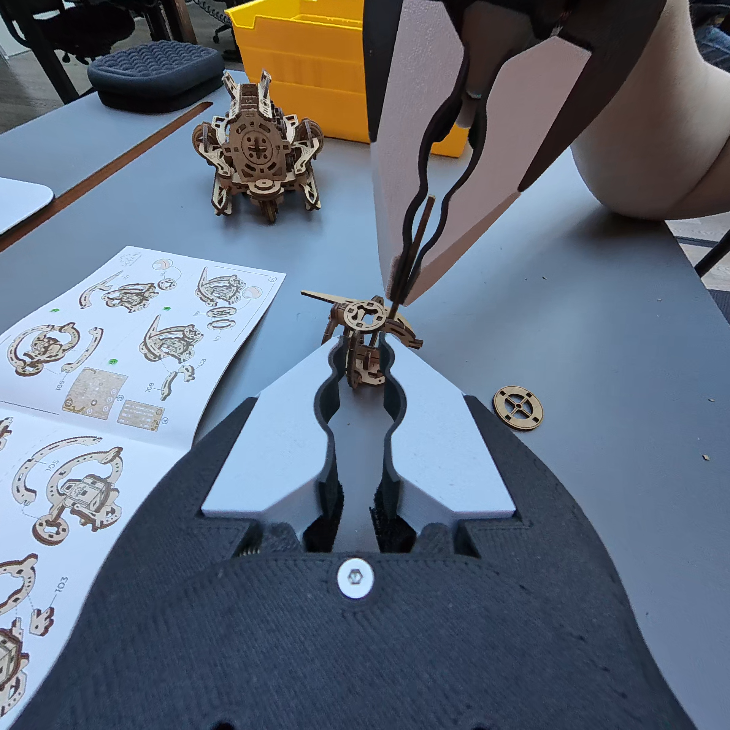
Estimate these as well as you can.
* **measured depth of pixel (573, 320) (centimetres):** 23.6
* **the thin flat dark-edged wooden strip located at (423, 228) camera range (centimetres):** 12.8
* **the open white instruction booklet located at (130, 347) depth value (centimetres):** 19.1
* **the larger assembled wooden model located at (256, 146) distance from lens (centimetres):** 24.8
